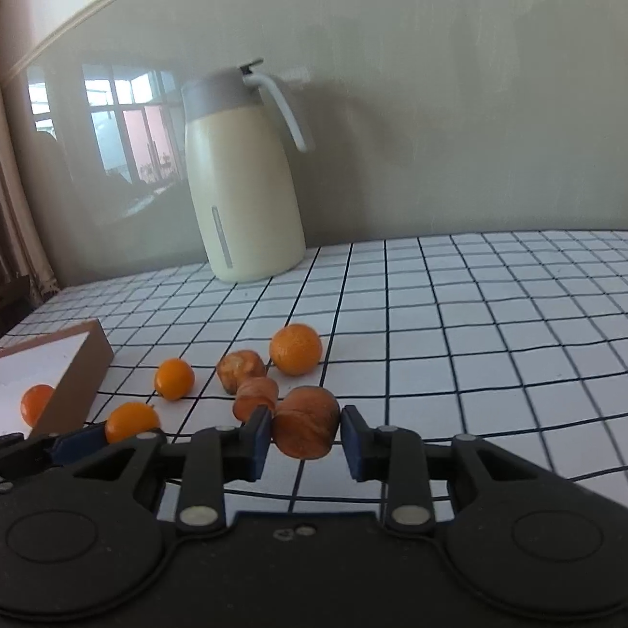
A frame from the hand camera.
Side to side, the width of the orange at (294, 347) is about 3.8 cm.
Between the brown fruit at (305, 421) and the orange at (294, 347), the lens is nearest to the brown fruit.
